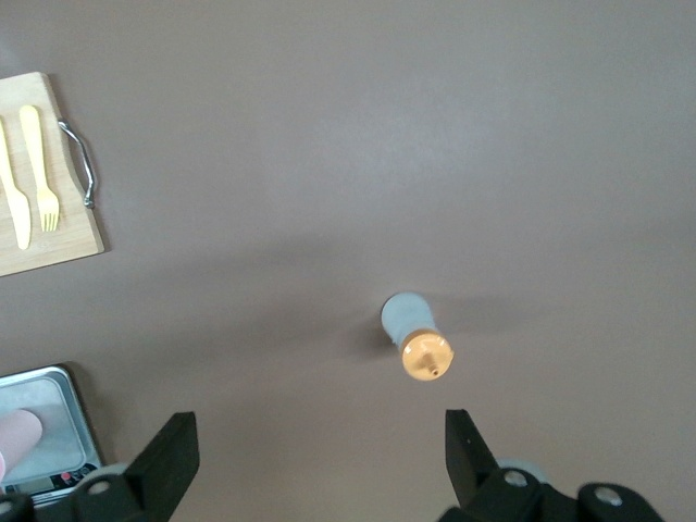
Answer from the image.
Q1. Report the depth value at the point at x=63, y=166.
A1. 552 millimeters

Q2. So how far away from us is the point at x=165, y=269 in this picture?
A2. 589 millimeters

Q3. What is the Euclidean distance between the point at x=165, y=269 and the point at x=642, y=220?
A3. 675 millimeters

